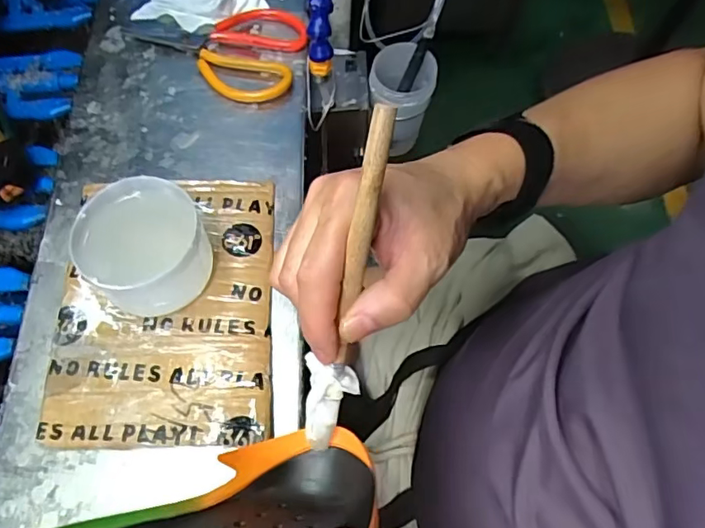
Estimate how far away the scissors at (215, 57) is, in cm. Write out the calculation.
Edge pixels: (136, 39), (304, 20)
Actual span parallel to the image plane ~ 17.9 cm
Apparent span = sqrt((304 - 136)**2 + (39 - 20)**2) = 169 px
Focal length ~ 530 px
Distance = focal length * actual span / apparent span = 530 * 17.9 / 169 = 56.1 cm
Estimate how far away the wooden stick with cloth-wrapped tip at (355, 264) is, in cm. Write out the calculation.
Edge pixels: (373, 108), (326, 447)
Actual span parallel to the image plane ~ 16.6 cm
Apparent span = sqrt((373 - 326)**2 + (447 - 108)**2) = 342 px
Distance = focal length * actual span / apparent span = 530 * 16.6 / 342 = 25.7 cm
